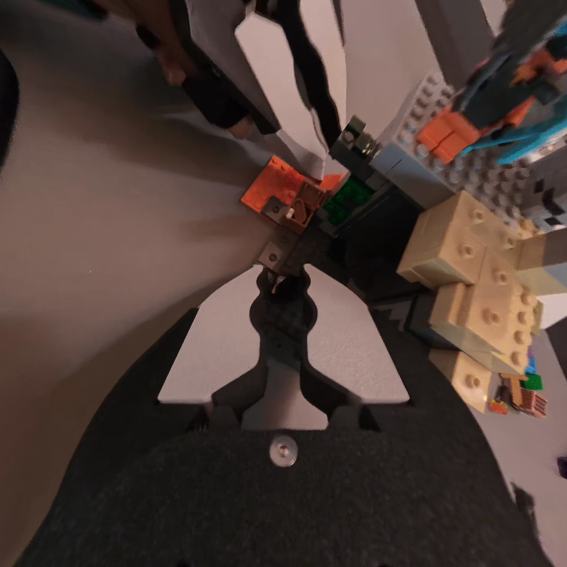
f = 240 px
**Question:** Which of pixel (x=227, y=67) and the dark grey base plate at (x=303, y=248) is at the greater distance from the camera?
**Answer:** the dark grey base plate at (x=303, y=248)

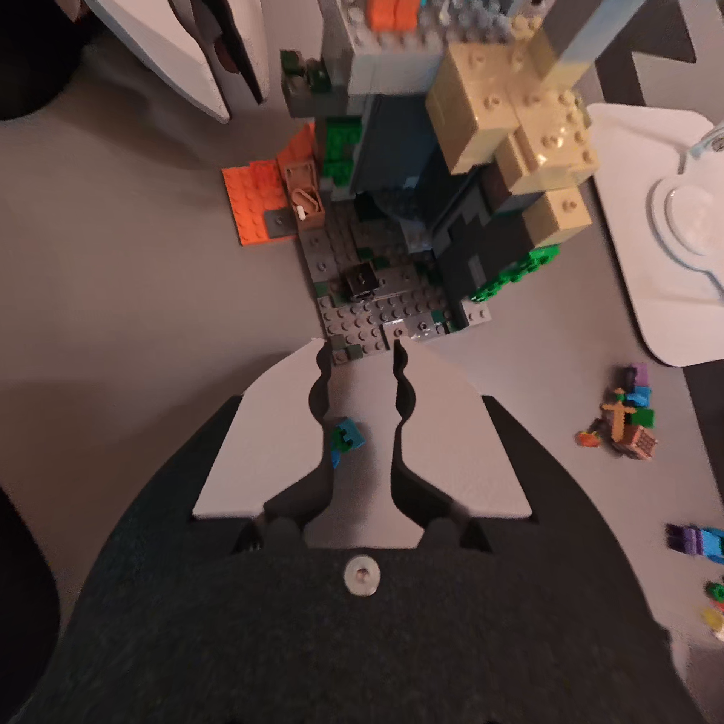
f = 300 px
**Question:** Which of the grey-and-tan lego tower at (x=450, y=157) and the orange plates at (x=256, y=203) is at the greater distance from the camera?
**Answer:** the orange plates

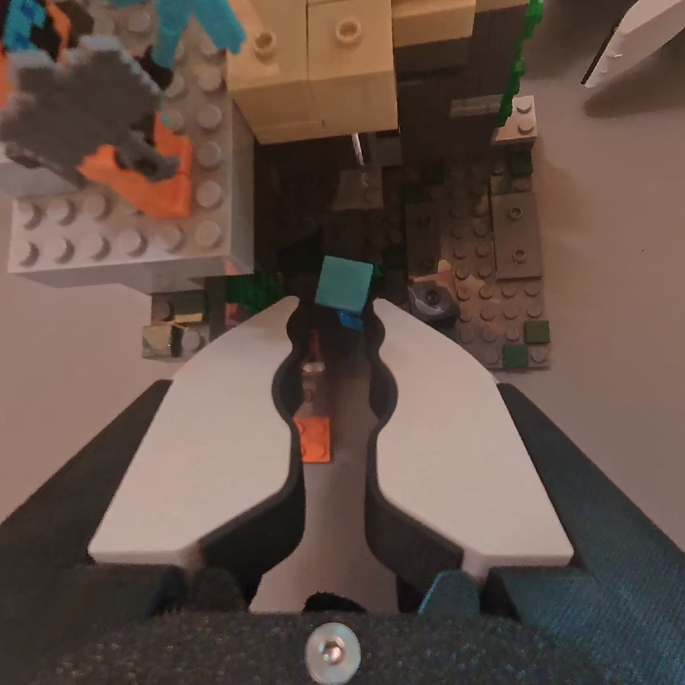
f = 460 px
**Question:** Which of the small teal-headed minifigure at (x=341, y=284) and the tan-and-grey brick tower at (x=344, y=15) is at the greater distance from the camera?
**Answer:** the small teal-headed minifigure

